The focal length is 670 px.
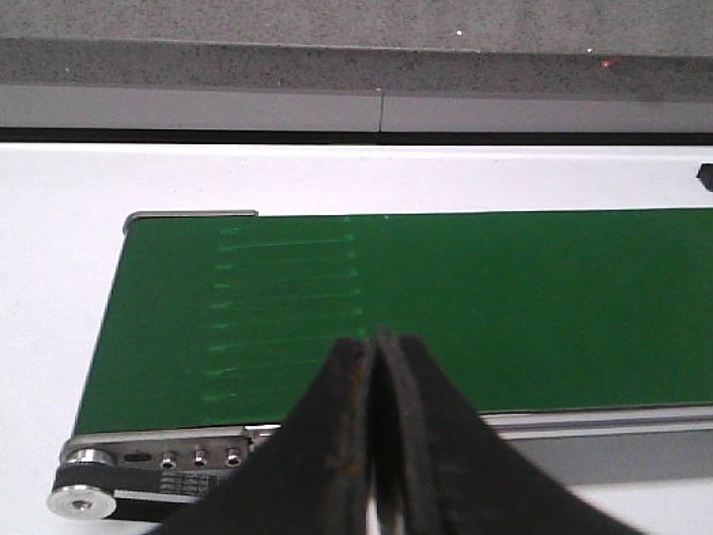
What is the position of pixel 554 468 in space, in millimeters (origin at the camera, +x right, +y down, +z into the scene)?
(110, 112, 378)

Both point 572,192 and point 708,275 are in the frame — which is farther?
point 572,192

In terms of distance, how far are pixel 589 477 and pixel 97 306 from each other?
1.059ft

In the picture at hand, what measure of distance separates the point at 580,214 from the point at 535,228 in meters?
0.037

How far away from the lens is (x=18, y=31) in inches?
20.55

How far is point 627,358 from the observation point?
35.2cm

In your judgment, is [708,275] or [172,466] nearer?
[172,466]

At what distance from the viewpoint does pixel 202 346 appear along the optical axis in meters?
0.346

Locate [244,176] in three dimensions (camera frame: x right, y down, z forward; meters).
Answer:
(-0.094, -0.077, 0.560)

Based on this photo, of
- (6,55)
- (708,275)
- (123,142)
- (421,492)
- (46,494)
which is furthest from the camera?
(123,142)

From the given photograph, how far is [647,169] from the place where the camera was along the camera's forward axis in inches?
23.62

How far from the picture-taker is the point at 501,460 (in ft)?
0.255

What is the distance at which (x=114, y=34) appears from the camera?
525 millimetres

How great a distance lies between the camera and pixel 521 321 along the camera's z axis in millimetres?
367

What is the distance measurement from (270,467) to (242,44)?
500mm

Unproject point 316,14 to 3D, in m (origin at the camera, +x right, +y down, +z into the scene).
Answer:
(-0.035, -0.222, 0.575)

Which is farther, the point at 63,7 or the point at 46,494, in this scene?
the point at 63,7

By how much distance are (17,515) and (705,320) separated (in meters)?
0.378

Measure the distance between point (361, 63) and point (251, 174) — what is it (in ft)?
0.431

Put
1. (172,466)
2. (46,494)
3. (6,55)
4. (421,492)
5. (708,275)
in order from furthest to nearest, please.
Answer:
(6,55) > (708,275) > (46,494) > (172,466) > (421,492)

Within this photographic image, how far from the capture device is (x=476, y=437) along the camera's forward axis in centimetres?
8.4

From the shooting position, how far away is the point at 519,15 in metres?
0.599

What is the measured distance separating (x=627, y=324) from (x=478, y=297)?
82 millimetres
